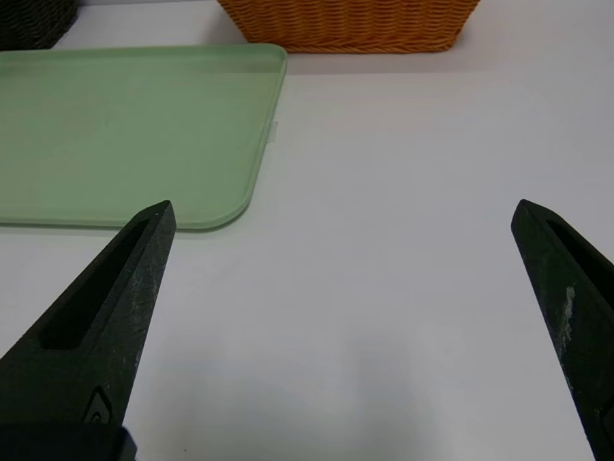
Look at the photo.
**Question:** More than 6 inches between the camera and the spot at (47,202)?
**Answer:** Yes.

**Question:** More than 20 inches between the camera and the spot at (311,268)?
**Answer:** No.

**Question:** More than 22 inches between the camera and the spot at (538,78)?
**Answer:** No.

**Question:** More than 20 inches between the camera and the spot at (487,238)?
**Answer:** No.

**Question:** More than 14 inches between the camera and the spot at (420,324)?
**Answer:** No.

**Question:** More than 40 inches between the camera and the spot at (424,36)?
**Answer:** No.

